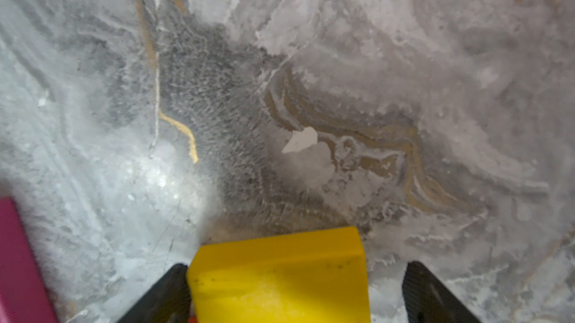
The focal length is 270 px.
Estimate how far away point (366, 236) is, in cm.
10.0
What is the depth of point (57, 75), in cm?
8.9
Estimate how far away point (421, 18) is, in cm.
8.3
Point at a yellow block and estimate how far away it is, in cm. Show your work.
Position in the image: (280, 286)
Opposite edges: (192, 298), (366, 276)
Size in the image = √((366 - 192)² + (298 - 276)²) = 175 px
Actual size ≈ 5.5 cm
Depth = focal length × actual size / size in the image = 270 × 5.5 / 175 = 8.5 cm
